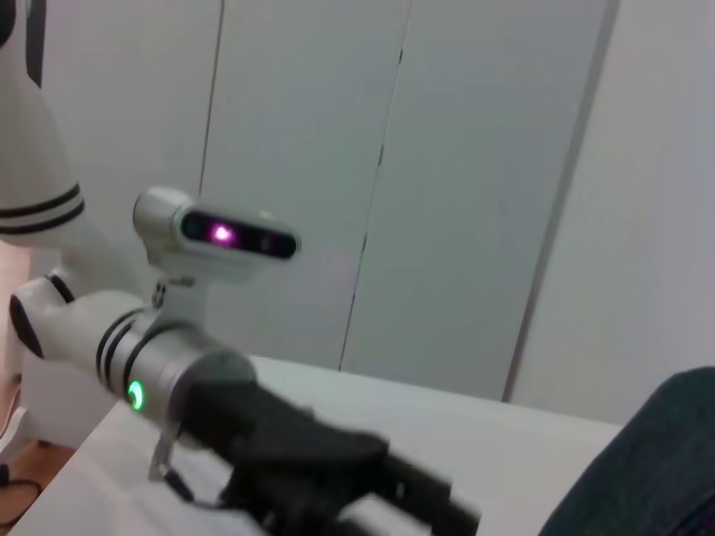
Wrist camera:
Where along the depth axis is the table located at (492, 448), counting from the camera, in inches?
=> about 25.7 inches
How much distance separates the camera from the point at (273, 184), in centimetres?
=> about 141.5 centimetres
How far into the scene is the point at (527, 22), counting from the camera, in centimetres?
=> about 121.3 centimetres
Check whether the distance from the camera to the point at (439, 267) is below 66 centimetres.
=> no
